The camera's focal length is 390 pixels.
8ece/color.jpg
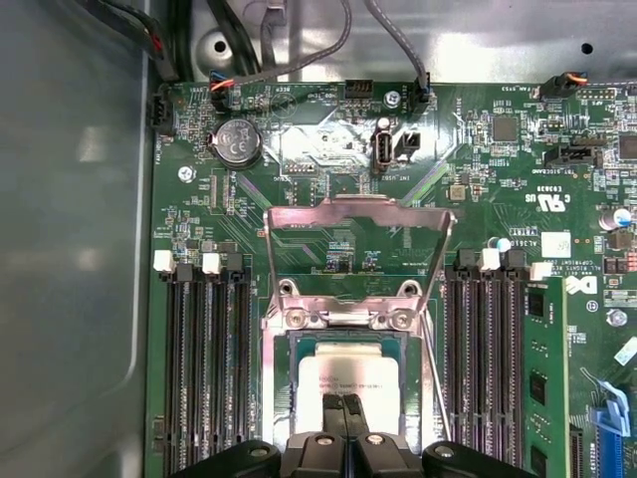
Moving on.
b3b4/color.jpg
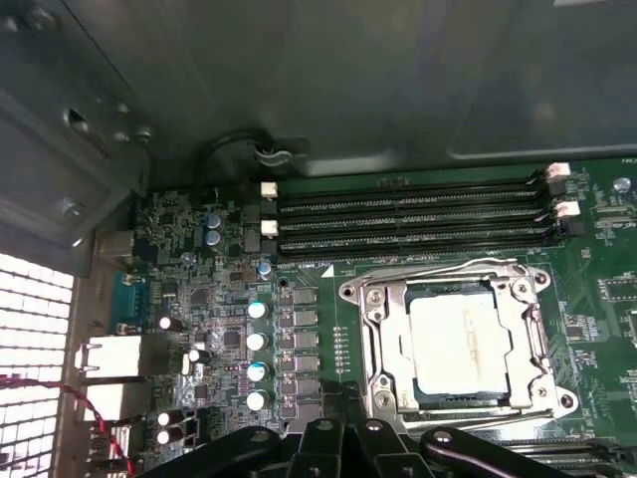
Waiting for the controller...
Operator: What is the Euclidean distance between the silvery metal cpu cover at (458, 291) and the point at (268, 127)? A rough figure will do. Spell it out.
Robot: Twelve centimetres.
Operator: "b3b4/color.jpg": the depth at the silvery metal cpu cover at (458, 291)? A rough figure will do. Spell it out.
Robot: Nineteen centimetres.
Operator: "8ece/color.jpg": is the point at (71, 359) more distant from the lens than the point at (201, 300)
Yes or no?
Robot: No.
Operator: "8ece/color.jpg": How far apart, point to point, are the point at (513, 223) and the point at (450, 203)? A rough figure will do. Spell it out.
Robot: Three centimetres.
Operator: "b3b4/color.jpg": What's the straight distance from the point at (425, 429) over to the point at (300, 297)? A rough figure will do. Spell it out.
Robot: Eight centimetres.
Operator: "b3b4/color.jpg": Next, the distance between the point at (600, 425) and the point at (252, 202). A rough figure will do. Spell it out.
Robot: Nineteen centimetres.
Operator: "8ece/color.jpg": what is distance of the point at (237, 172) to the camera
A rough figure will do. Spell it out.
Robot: Eighteen centimetres.
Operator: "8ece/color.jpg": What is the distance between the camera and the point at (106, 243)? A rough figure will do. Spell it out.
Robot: Fifteen centimetres.
